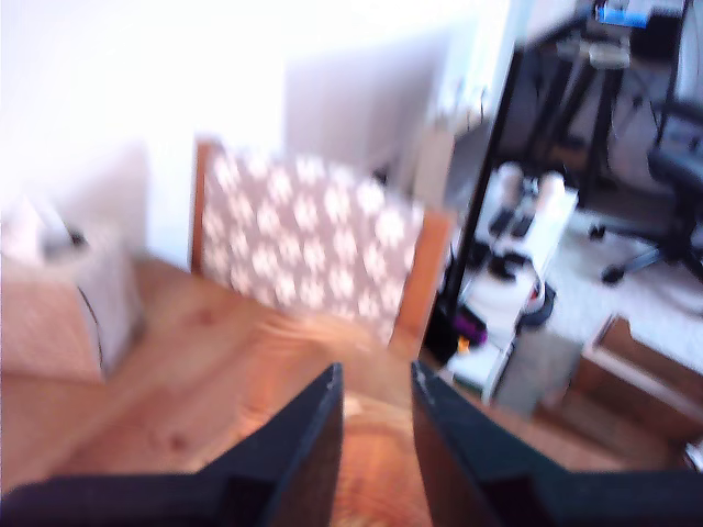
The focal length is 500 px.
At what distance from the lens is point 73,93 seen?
480 mm

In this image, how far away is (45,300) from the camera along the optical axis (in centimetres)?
42.5

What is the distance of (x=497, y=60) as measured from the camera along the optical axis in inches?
49.31

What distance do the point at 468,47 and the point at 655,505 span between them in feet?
4.096

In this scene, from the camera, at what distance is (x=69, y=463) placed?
0.409m

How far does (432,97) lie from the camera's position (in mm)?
1110

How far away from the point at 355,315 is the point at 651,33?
140.0 centimetres

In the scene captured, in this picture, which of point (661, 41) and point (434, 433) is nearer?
point (434, 433)

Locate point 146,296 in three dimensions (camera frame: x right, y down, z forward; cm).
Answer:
(-25.3, 3.3, 59.4)

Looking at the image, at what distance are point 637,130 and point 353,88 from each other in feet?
4.432

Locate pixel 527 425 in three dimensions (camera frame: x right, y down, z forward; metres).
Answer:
(0.165, 0.152, 0.488)

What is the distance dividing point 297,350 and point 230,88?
34.4 cm

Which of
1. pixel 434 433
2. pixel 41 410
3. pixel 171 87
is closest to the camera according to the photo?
pixel 434 433

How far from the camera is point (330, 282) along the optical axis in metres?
0.535

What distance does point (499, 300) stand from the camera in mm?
1061

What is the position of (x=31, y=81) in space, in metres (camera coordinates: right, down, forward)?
(-0.293, -0.168, 0.445)

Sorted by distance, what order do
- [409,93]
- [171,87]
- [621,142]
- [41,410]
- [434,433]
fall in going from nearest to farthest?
[434,433], [41,410], [171,87], [409,93], [621,142]

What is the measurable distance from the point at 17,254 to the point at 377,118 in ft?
2.221

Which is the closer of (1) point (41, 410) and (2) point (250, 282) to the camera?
(1) point (41, 410)

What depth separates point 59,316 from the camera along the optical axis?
1.427ft

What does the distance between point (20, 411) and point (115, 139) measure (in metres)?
0.285

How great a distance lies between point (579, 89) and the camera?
1732 mm
